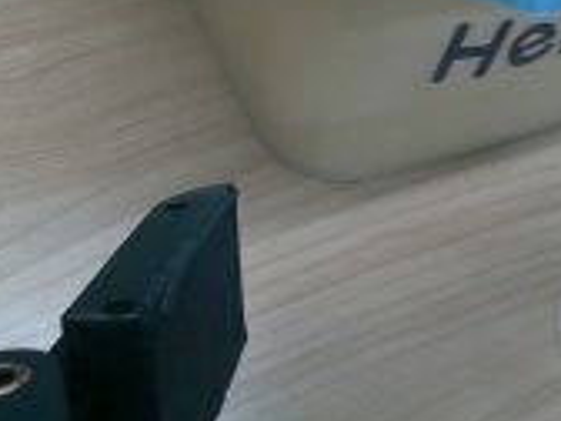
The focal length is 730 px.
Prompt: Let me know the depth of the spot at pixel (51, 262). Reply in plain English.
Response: From where the picture was taken, the spot at pixel (51, 262) is about 196 mm away.

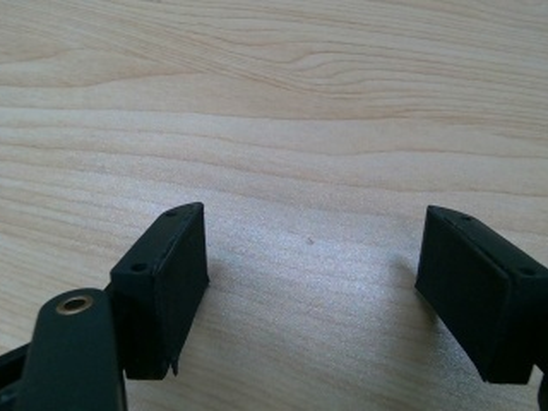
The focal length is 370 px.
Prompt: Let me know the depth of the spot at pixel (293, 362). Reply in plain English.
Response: From where the picture was taken, the spot at pixel (293, 362) is about 96 mm away.

